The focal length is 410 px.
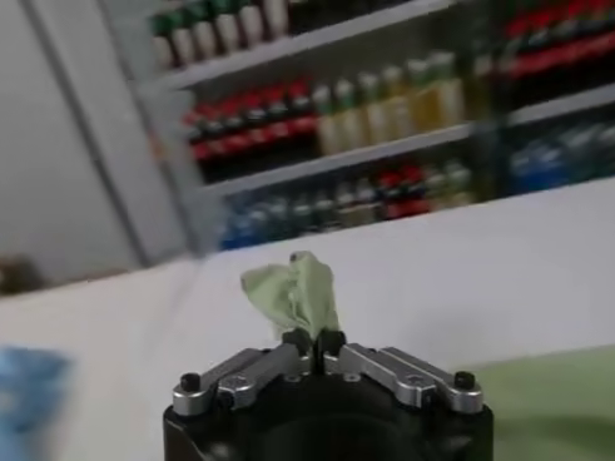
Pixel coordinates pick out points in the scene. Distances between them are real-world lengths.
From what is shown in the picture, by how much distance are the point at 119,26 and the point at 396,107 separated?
0.818 meters

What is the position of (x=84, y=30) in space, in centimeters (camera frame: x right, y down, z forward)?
(-95.7, -85.5, 171.9)

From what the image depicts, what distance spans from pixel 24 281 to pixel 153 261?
0.785 metres

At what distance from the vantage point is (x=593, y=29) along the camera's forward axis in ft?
3.751

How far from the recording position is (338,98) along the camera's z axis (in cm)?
124.3

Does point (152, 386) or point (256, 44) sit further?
point (256, 44)

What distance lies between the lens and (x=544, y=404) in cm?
30.6

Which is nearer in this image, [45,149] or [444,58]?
[444,58]

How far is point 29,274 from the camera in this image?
222.7cm

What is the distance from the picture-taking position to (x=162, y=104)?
1.255 metres

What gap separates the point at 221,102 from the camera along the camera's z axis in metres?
1.383

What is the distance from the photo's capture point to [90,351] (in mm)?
517

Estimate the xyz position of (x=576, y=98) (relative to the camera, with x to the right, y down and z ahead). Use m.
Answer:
(0.755, -0.370, 1.178)

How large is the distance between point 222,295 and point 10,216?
6.904ft

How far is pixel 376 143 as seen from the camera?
128.2 cm

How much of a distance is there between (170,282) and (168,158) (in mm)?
731

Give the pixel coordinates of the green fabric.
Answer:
[294, 291]

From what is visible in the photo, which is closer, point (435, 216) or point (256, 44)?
point (435, 216)
